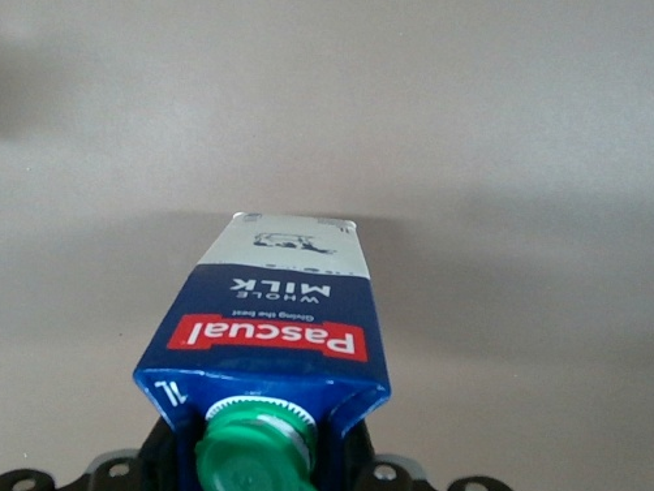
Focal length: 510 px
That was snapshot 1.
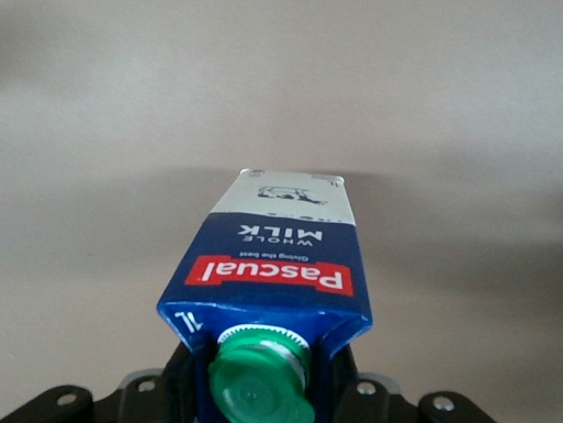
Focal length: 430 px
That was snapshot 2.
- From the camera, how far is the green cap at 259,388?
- 0.12 metres.
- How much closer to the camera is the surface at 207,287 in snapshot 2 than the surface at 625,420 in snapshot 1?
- 0.33 metres.
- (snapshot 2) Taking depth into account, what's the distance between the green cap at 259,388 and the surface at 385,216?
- 0.33 metres.
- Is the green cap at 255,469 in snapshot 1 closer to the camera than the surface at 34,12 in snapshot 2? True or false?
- True.
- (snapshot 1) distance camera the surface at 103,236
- 0.42 metres.
